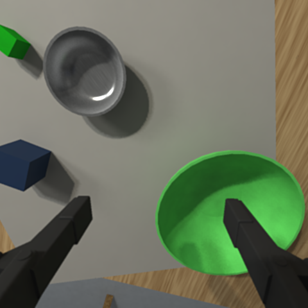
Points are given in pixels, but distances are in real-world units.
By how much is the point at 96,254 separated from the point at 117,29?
331 millimetres

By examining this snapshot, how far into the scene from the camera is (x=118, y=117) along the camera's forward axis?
0.806 feet

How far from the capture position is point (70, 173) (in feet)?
0.91

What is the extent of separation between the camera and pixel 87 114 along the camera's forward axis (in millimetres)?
217

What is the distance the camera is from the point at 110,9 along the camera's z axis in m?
0.21

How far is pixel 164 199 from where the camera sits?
23.3 centimetres

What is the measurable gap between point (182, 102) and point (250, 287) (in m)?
0.34

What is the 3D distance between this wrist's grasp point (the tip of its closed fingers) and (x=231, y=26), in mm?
211

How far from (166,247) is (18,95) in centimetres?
26.6

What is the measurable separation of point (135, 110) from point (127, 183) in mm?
106

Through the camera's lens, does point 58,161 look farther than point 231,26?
Yes

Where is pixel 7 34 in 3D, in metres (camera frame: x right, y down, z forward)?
(-0.152, -0.124, 0.206)

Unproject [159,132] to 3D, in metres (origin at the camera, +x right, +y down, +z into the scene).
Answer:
(0.008, -0.028, 0.247)

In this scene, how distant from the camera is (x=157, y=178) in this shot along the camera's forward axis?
0.881 feet

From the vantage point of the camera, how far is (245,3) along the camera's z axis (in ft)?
0.64

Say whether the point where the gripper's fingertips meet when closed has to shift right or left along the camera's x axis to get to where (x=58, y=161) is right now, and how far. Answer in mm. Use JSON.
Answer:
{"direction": "left", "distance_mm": 136}

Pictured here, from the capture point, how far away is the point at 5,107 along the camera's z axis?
25.3 centimetres

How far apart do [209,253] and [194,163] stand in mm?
151

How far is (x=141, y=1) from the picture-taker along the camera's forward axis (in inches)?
8.01

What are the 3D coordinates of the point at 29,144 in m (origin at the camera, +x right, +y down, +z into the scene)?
(-0.165, -0.012, 0.262)

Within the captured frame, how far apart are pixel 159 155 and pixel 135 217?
0.11 metres
